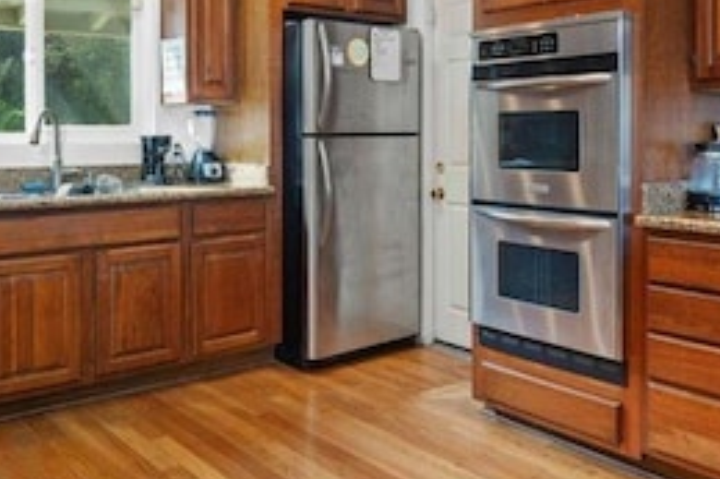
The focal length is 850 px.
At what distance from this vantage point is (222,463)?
10.1ft

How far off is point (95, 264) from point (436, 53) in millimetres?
2193

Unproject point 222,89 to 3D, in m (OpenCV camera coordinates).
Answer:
(-0.71, -0.78, 4.38)

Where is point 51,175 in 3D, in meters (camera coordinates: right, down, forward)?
(-1.52, -0.32, 4.16)

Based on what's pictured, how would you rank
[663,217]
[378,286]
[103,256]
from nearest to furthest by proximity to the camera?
1. [663,217]
2. [103,256]
3. [378,286]

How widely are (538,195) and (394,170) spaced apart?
1420mm

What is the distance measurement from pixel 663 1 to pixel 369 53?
1716 millimetres

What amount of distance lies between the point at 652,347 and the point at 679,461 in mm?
380

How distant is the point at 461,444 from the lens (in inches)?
129

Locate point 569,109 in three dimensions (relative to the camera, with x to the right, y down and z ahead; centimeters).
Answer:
(75, -47, 305)

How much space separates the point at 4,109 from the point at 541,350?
2.77 m

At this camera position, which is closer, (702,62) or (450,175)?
(702,62)

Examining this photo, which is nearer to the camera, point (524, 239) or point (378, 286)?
point (524, 239)

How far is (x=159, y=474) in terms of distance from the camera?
2.97m

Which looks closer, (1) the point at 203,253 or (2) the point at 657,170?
(2) the point at 657,170

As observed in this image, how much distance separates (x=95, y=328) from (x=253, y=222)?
943 millimetres

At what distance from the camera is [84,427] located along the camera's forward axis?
3464 millimetres

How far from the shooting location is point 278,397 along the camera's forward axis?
3869mm

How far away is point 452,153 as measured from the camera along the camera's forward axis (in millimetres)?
4671

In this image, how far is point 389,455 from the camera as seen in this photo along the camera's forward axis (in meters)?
3.15

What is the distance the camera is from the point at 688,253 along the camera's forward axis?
109 inches

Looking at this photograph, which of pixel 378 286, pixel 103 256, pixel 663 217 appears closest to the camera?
pixel 663 217

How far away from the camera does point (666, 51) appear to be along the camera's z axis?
2968mm
